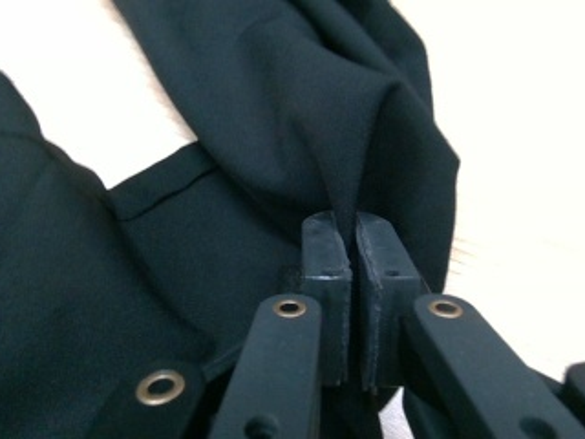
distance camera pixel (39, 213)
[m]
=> ~0.163 metres
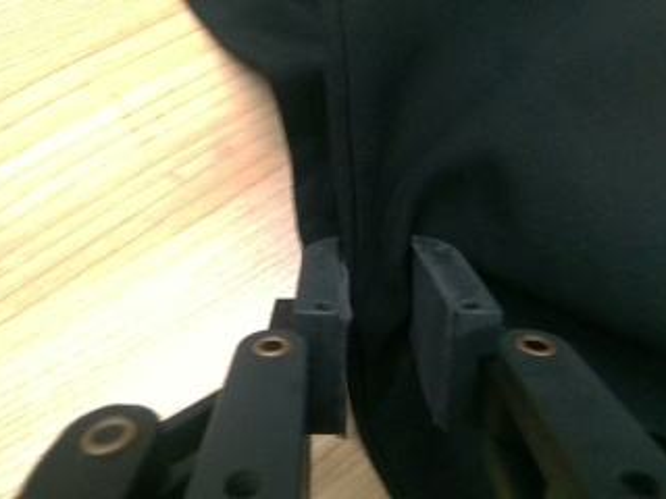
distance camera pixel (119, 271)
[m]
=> ~0.128 metres
